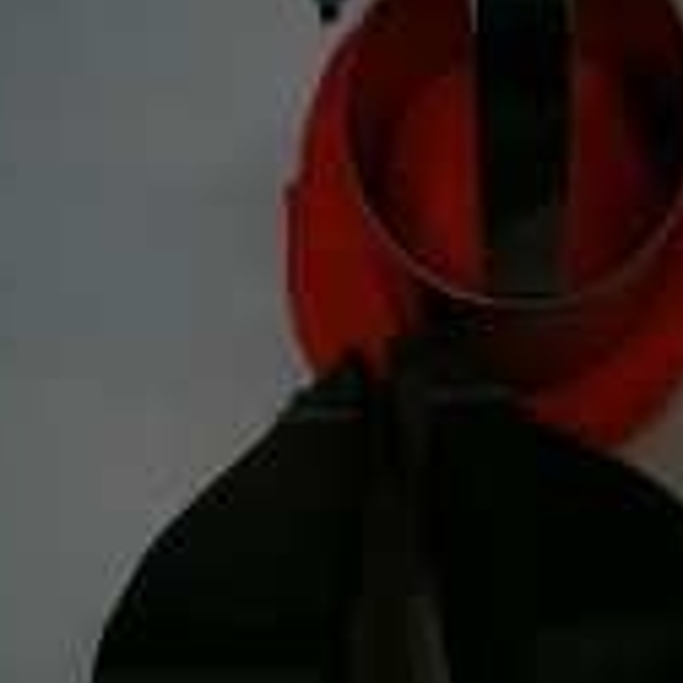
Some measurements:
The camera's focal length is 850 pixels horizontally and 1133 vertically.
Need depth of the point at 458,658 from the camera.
~116 mm
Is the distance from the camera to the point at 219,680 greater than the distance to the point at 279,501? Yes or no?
No
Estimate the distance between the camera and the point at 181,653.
~74 mm
